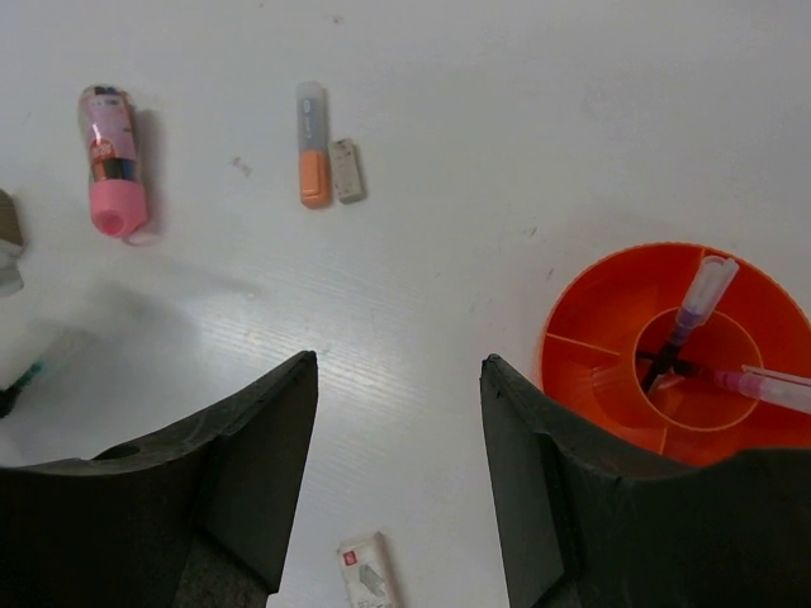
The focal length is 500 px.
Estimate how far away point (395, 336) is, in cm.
38.8
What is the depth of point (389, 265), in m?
0.40
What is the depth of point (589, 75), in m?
0.42
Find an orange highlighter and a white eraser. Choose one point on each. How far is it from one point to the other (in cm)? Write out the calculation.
Orange highlighter: pixel (311, 95), depth ≈ 44.8 cm
White eraser: pixel (364, 560), depth ≈ 33.8 cm
Difference across the image ≈ 36.9 cm
Depth difference = 44.8 - 33.8 = 11.0 cm
Distance = √(difference across the image² + depth difference²) = √(36.9² + 11.0²) = 38.5 cm
